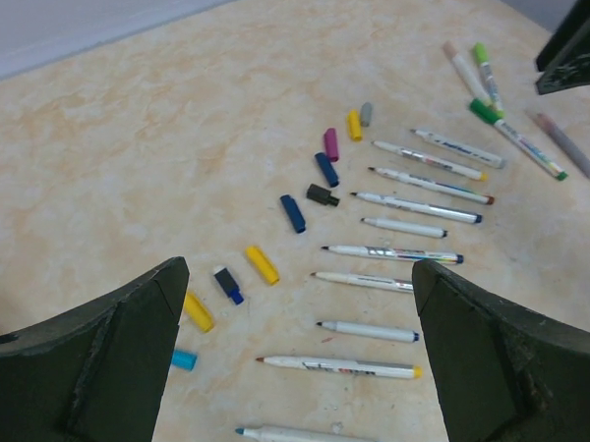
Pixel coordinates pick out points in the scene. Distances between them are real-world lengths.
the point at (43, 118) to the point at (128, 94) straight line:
0.098 meters
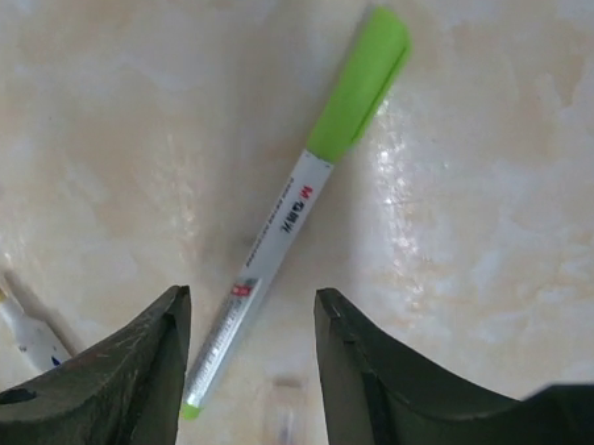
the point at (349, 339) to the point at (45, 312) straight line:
0.118 meters
